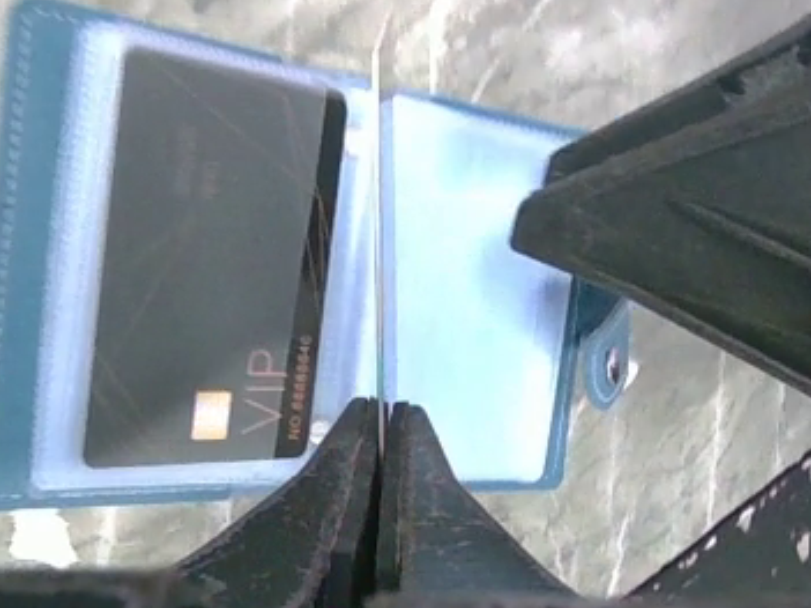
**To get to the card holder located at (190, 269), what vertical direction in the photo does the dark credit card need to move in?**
down

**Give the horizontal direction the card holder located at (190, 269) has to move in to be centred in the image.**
right

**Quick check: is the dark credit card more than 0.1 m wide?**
nope

